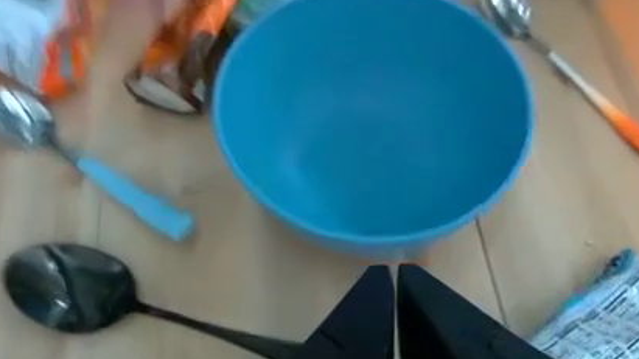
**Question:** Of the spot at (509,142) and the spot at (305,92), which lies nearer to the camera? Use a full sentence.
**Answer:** Of the spot at (509,142) and the spot at (305,92), the one in front from the camera's view is the spot at (509,142).

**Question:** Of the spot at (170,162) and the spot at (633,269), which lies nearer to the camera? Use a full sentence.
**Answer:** Of the spot at (170,162) and the spot at (633,269), the one in front from the camera's view is the spot at (633,269).

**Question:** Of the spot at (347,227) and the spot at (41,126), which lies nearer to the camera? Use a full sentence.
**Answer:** Of the spot at (347,227) and the spot at (41,126), the one in front from the camera's view is the spot at (347,227).

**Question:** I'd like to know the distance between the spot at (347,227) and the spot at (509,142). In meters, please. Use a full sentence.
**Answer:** In the real scene, the spot at (347,227) and the spot at (509,142) are separated by 0.093 m, point to point.

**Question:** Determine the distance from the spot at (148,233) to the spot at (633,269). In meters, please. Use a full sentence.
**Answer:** From the spot at (148,233) to the spot at (633,269) it is 0.254 m.

